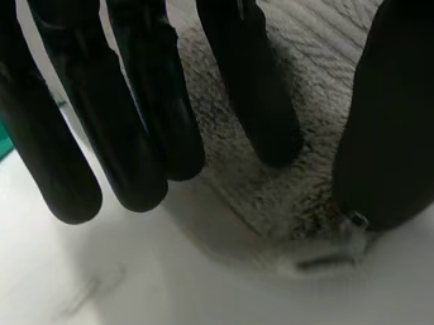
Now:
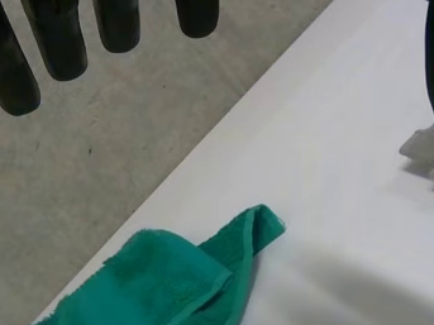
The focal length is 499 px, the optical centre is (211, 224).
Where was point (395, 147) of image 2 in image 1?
out of view
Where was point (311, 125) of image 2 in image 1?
out of view
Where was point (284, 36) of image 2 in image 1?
out of view
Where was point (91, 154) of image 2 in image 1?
out of view
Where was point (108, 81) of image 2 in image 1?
out of view
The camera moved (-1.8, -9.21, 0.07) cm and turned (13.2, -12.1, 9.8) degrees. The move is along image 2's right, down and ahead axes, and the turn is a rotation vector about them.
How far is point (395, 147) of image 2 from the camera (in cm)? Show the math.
Same point in image 1: out of view, so can't triangulate
Depth by eye ≈ 31.5 cm
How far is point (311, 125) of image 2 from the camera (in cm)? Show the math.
Same point in image 1: out of view, so can't triangulate
Depth by eye ≈ 43.6 cm
